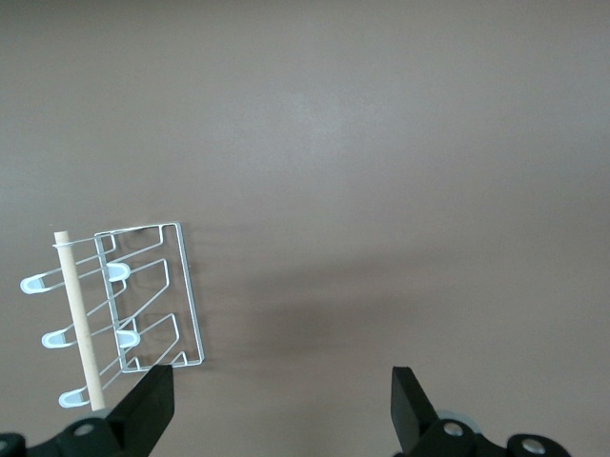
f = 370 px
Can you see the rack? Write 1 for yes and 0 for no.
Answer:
1
